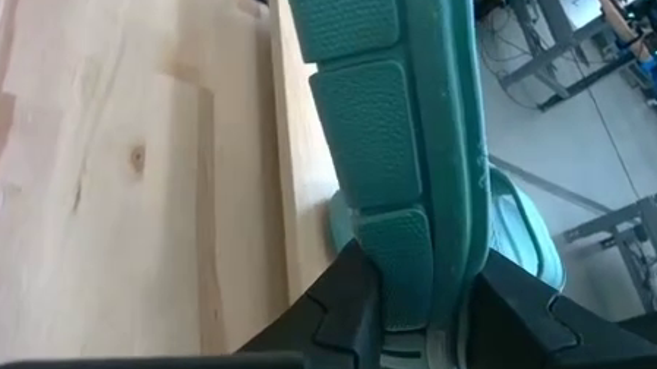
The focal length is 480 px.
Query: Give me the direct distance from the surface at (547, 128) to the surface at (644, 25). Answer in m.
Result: It comes to 0.948 m.
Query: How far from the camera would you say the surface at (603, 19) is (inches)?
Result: Around 113.7 in.
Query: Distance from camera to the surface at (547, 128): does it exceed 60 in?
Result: Yep.
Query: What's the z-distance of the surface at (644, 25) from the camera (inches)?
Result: The surface at (644, 25) sits about 118.8 in away.
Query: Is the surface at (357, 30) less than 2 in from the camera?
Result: Nope.
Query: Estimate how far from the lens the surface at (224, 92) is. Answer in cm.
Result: Around 35.6 cm.
